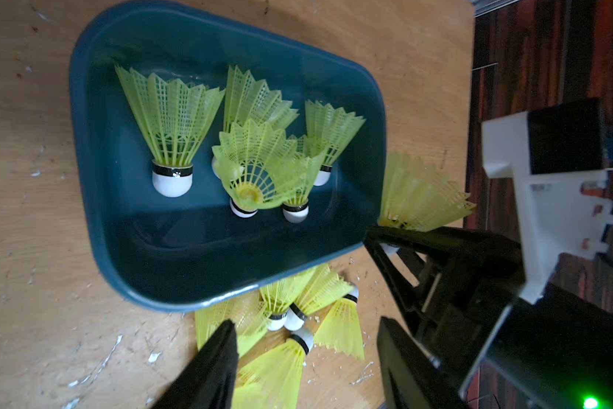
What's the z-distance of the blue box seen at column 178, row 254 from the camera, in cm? Close to 20.1 centimetres.
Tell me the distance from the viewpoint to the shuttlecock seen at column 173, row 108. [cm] 15.1 centimetres or so.
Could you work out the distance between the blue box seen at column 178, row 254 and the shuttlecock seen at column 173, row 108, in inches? Best guess: 4.3 inches.
